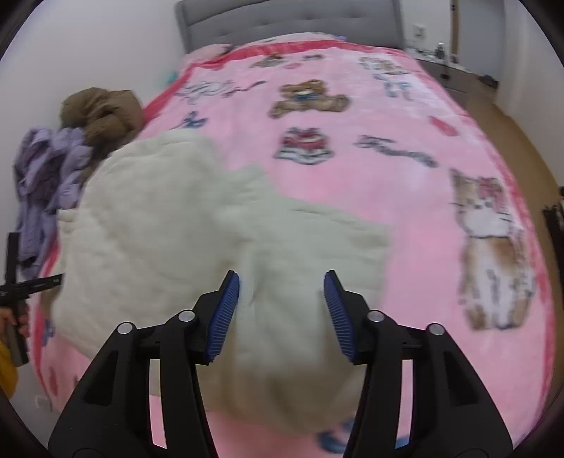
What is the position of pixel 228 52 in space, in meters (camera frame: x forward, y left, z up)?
(1.039, 0.326, 1.091)

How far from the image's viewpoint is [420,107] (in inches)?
15.60

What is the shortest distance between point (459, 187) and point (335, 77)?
0.483 metres

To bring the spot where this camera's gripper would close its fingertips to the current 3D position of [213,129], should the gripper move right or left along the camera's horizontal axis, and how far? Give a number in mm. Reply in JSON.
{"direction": "left", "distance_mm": 163}

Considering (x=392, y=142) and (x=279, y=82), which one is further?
(x=279, y=82)

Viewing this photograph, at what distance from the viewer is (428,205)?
0.255 meters

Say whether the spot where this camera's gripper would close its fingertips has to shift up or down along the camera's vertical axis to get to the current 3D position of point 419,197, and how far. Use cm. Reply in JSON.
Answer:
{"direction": "up", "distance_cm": 7.3}

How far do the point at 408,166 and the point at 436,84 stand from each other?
58.7 cm

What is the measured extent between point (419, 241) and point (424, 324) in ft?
0.343

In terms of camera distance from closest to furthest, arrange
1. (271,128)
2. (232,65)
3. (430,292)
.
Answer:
(430,292), (271,128), (232,65)

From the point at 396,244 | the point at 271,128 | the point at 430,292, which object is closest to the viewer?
the point at 430,292

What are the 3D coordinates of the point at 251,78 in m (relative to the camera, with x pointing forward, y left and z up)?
(0.658, 0.103, 0.528)

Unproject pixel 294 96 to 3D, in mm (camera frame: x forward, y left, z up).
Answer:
(481, -38, 320)

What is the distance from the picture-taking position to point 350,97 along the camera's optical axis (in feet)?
1.449

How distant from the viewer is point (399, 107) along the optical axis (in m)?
0.398

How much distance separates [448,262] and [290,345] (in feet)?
0.730

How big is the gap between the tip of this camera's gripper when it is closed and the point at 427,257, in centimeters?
20.0

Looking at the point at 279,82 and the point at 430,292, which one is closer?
the point at 430,292

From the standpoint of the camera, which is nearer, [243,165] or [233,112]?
[243,165]

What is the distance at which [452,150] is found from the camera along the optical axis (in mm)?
306

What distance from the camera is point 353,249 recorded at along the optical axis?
198 millimetres

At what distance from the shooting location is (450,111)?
386 mm

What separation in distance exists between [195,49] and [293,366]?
1.831 meters

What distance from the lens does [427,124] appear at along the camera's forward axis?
1.165 feet

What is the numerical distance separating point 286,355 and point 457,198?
0.328 metres

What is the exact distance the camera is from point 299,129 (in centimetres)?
39.2

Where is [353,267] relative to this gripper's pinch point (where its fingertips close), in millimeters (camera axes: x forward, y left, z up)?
(55, -65, -3)
